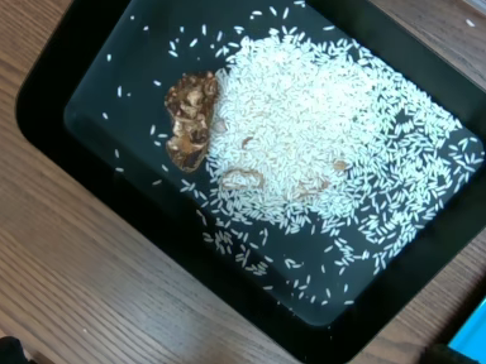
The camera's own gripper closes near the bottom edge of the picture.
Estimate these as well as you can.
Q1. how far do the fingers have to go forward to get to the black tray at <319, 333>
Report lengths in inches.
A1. 6.0

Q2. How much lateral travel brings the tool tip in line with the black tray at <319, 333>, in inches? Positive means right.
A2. 2.7

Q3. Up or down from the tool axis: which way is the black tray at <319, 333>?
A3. down

